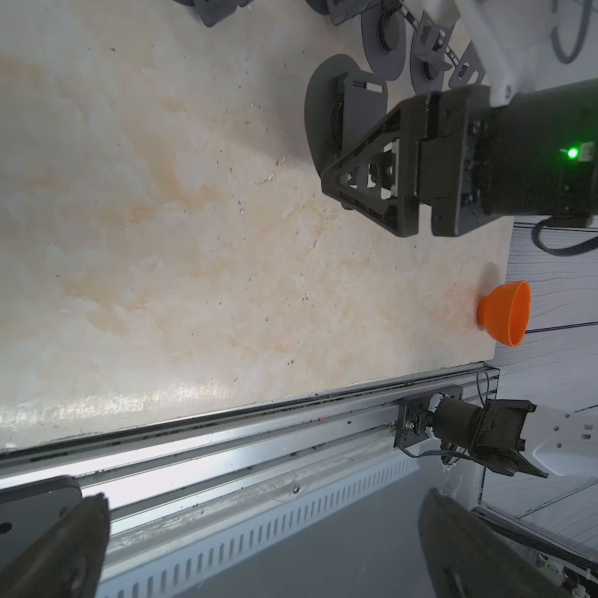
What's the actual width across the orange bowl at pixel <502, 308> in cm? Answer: approximately 8.9 cm
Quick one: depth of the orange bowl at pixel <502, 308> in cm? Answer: approximately 57.8 cm
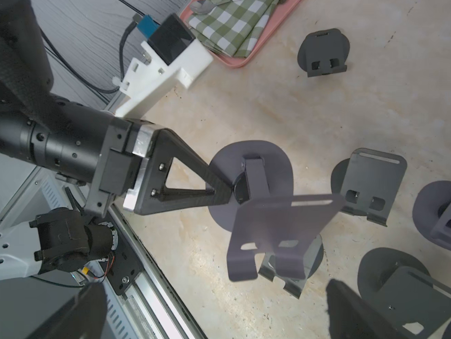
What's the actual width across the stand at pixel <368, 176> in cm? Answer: approximately 9.1 cm
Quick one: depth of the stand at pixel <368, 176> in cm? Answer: approximately 28.8 cm
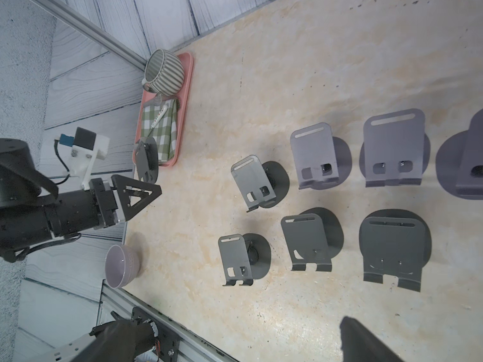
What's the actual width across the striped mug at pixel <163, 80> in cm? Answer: approximately 11.1 cm
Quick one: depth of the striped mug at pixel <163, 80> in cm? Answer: approximately 56.0 cm
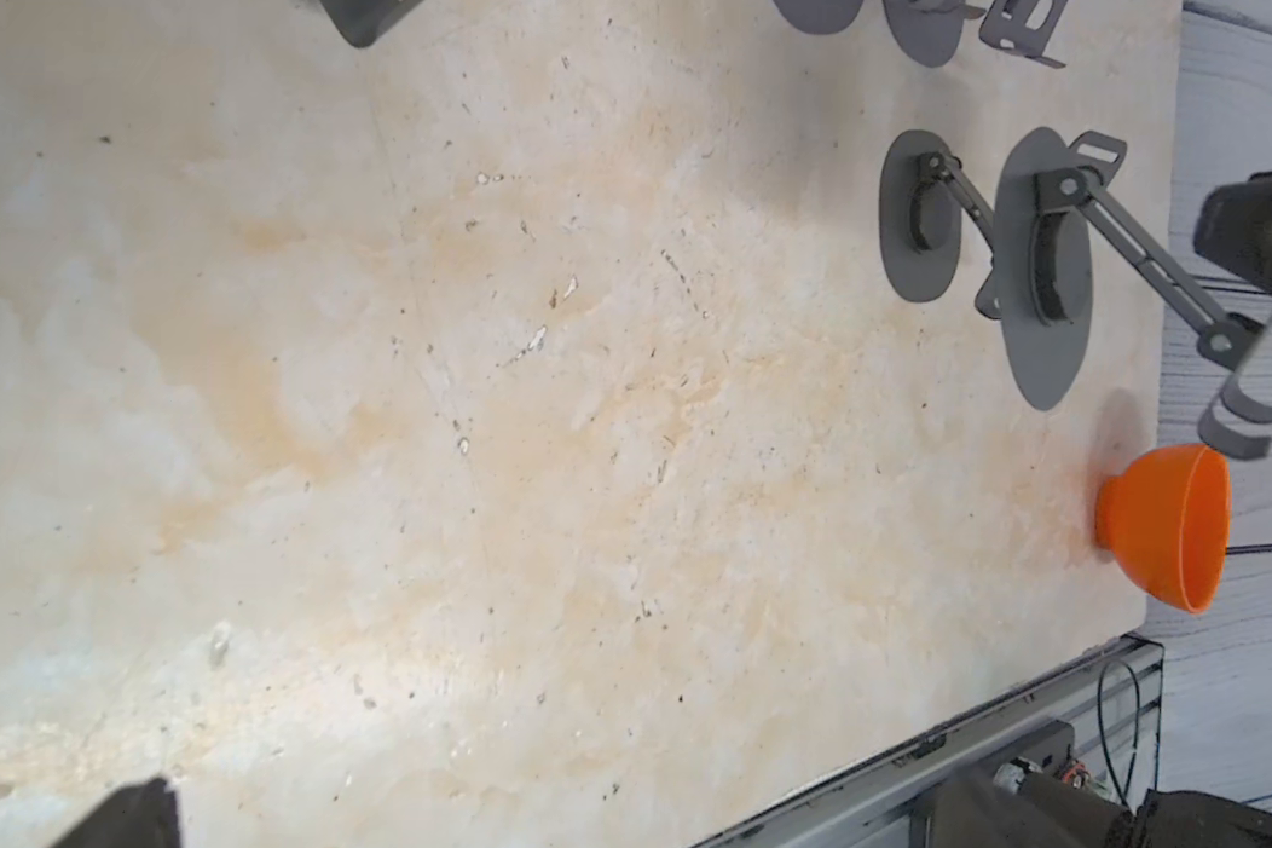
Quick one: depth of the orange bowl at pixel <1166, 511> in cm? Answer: approximately 53.9 cm
